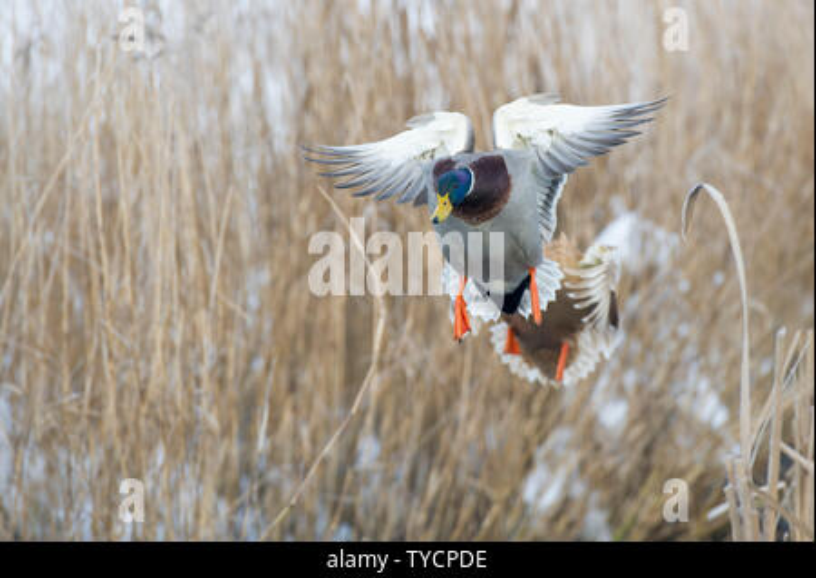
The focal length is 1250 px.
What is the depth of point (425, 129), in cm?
255.5
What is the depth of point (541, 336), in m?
3.04
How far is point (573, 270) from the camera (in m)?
2.84
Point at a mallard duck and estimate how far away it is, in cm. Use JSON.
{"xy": [490, 192], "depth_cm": 231.4}
